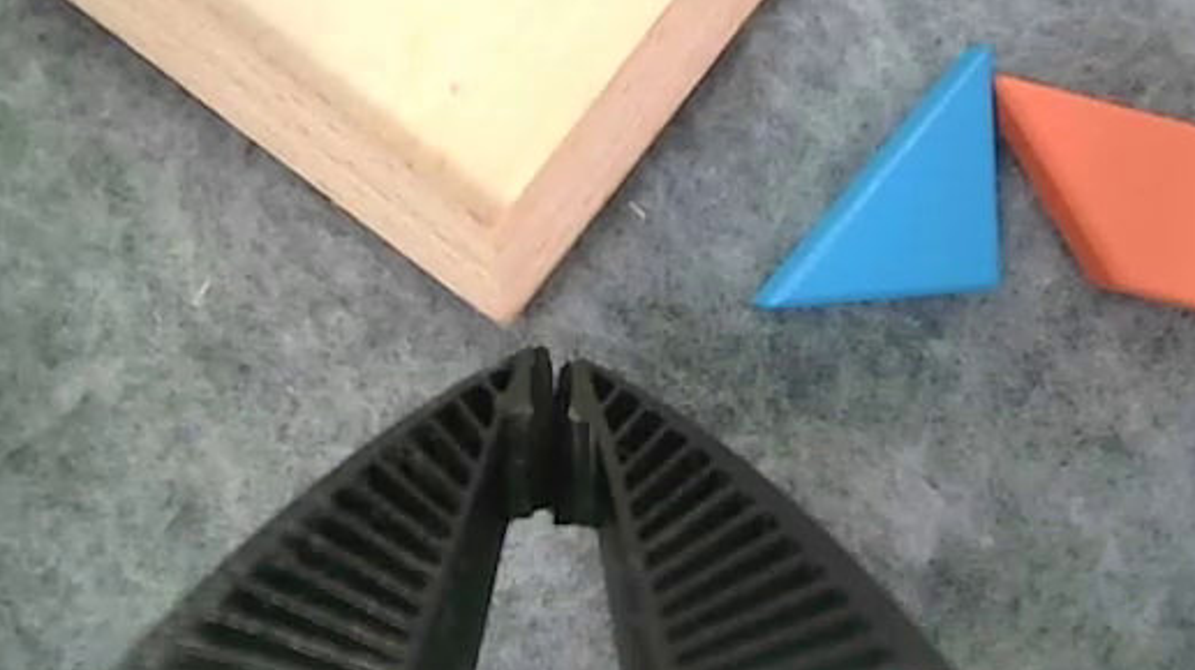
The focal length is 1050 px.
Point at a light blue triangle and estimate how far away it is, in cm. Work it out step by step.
Location: (907, 218)
Opposite edges: (865, 169), (998, 281)
Apparent size = sqrt((998 - 865)^2 + (281 - 169)^2) = 174 px
True size: about 2.4 cm
Distance = focal length * true size / apparent size = 1050 * 2.4 / 174 = 14.5 cm
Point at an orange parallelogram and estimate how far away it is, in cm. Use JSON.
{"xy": [1175, 209], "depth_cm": 15.0}
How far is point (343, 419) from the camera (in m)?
0.15
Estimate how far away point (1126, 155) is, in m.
0.15
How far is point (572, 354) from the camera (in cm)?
15.1
